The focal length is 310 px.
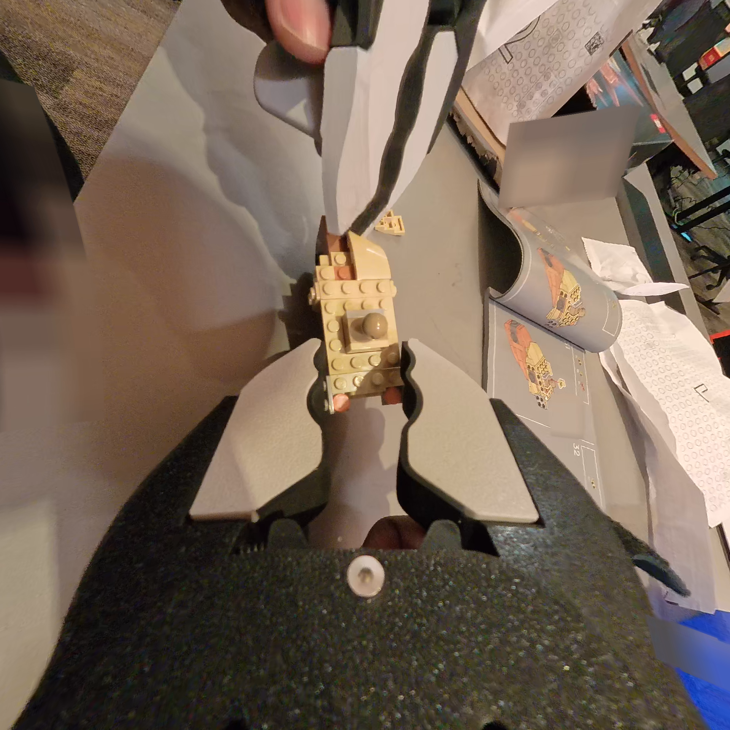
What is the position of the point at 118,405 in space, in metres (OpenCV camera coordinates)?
(-0.100, 0.016, 0.124)

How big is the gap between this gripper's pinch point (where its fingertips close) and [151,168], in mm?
146

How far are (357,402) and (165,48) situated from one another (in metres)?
0.242

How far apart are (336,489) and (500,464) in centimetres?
10.1

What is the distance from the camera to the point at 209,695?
38 mm

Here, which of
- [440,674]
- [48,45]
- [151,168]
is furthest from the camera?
[48,45]

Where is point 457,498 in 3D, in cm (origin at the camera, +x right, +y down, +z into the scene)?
(2.0, 2.9, 6.6)

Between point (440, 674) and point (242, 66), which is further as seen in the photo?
point (242, 66)

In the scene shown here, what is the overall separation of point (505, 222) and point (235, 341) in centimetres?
23.4

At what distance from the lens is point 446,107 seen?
146mm

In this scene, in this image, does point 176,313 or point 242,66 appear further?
point 242,66

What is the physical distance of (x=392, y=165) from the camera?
0.132m

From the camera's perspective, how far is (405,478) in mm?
72

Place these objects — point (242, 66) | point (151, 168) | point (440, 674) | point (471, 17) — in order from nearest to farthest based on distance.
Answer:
point (440, 674)
point (471, 17)
point (151, 168)
point (242, 66)

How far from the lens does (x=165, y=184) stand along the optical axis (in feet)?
0.527

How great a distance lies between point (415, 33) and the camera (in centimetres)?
10.6

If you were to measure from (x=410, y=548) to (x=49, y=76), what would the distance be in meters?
1.600

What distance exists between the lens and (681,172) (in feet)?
13.492

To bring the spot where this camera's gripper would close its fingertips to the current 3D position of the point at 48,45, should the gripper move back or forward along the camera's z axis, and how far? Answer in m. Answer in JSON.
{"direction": "forward", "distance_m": 0.825}

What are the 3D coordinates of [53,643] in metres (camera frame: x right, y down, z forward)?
(-0.100, 0.090, 0.098)

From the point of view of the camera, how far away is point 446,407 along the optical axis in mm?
90

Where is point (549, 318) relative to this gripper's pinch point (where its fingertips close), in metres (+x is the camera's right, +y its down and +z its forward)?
(0.150, -0.029, 0.105)

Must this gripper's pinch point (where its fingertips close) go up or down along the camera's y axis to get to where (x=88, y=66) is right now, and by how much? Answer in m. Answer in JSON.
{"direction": "up", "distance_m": 0.970}

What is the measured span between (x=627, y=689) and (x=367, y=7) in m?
0.154

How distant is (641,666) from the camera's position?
44 millimetres

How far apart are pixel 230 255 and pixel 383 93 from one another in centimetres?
10.5
